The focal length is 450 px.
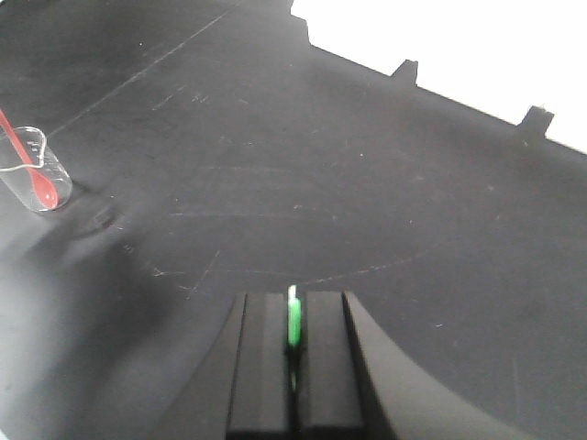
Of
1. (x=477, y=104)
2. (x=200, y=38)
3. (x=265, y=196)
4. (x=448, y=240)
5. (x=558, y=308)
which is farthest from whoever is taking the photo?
(x=200, y=38)

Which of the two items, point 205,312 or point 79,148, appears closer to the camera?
point 205,312

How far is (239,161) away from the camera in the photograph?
50.8 cm

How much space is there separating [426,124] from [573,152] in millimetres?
156

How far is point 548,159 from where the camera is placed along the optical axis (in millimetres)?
491

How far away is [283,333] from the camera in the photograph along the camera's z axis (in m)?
0.101

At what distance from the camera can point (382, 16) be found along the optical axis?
53.2 cm

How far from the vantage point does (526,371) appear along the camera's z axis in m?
0.360

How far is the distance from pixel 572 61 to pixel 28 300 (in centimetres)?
56.0

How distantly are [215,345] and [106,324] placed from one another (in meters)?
0.347

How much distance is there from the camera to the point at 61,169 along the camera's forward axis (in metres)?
0.489

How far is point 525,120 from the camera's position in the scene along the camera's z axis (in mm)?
514

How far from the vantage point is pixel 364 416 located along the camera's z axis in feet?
0.247

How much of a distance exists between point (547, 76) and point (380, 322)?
29.9 cm

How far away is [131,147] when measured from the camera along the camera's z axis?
528 millimetres

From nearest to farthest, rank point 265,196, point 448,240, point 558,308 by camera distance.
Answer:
point 558,308
point 448,240
point 265,196

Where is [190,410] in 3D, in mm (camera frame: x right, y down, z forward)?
(-16, 33, 73)

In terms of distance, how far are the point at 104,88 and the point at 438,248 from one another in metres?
0.459

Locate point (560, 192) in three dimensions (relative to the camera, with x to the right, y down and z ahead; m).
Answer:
(0.273, -0.013, 0.465)

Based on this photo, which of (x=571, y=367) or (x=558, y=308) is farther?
(x=558, y=308)

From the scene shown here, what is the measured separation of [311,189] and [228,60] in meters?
0.254

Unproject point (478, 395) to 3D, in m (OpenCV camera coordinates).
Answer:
(0.143, 0.147, 0.352)

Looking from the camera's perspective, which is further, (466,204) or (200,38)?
(200,38)
